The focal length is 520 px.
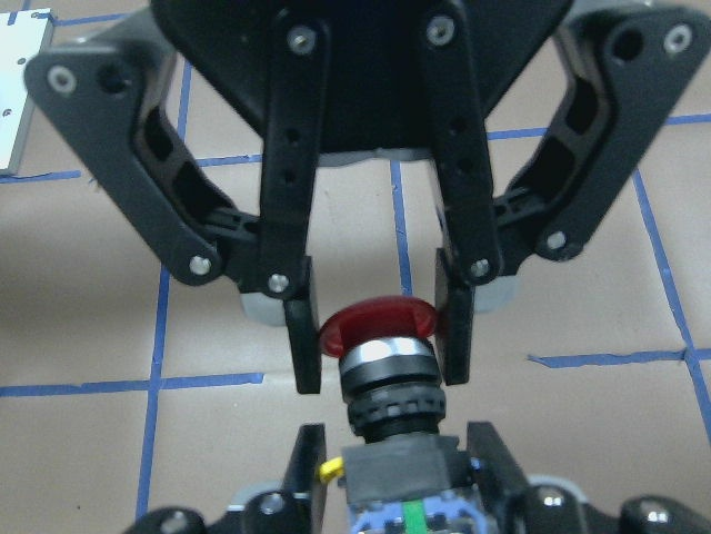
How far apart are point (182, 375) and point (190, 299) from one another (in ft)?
0.243

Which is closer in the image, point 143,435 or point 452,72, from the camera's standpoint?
point 452,72

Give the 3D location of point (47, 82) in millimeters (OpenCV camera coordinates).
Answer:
(-62, -37, 103)

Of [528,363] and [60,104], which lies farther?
[528,363]

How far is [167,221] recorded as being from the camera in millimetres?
121

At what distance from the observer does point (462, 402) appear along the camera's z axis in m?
0.447

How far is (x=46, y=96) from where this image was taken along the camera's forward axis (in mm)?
104

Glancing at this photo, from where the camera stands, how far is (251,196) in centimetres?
54.8

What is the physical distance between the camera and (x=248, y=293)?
0.448 feet

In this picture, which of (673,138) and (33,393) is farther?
(673,138)

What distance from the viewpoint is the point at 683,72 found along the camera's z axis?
0.349ft

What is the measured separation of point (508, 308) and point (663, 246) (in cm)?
16.2

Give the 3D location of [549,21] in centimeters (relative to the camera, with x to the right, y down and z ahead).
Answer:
(3.9, -5.0, 10.4)

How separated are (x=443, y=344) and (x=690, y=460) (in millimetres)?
381

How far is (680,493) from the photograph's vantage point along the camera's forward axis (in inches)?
15.95

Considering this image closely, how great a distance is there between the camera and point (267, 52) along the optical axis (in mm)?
102

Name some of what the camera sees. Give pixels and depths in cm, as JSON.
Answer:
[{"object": "blue-white terminal block", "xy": [447, 514], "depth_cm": 10.8}]

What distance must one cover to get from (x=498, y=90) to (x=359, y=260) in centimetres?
39.9
